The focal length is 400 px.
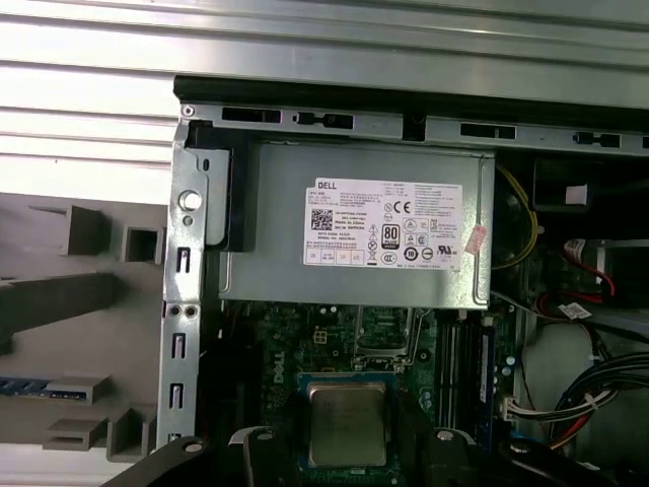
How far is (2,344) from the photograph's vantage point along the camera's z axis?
12.99 inches

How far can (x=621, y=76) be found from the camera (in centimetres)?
37.2

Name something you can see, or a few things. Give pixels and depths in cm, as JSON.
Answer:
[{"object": "white label", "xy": [355, 264], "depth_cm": 19.6}]

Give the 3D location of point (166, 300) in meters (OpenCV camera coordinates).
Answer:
(-0.070, 0.023, 0.177)

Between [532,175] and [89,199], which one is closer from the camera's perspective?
[532,175]

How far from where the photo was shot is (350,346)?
1.104 feet

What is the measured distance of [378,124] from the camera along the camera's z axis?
187mm

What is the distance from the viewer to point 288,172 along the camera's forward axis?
0.637 ft

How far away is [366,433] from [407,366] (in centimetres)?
19.9

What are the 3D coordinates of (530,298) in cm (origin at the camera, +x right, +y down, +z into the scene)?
(18.1, 4.4, 35.0)

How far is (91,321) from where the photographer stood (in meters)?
0.34

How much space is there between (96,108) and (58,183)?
0.07 m

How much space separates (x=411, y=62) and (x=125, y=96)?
255 mm

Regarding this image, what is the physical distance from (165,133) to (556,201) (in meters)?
0.30

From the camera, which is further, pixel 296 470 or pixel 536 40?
pixel 536 40

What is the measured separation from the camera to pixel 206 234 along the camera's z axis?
0.18m

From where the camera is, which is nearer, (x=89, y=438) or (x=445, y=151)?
(x=445, y=151)

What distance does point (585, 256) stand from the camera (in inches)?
11.34
